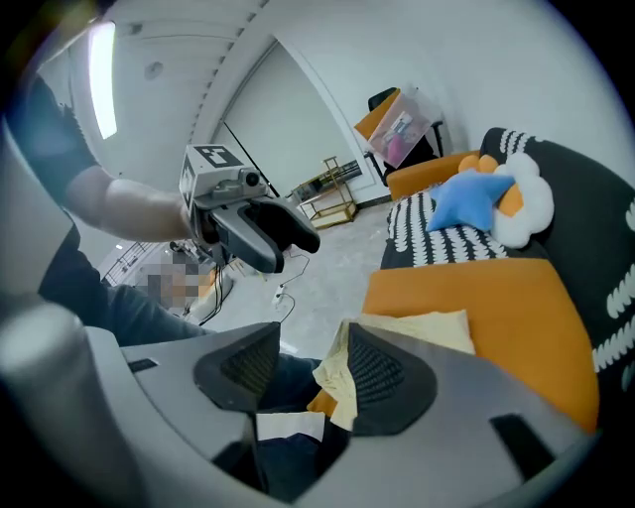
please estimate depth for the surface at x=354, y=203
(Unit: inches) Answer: 77.8
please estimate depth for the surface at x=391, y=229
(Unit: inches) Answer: 26.7
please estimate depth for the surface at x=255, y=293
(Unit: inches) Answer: 63.8
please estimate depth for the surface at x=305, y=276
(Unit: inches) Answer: 56.1
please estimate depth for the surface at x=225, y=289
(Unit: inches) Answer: 79.1
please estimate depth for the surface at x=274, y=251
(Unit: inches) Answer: 4.8
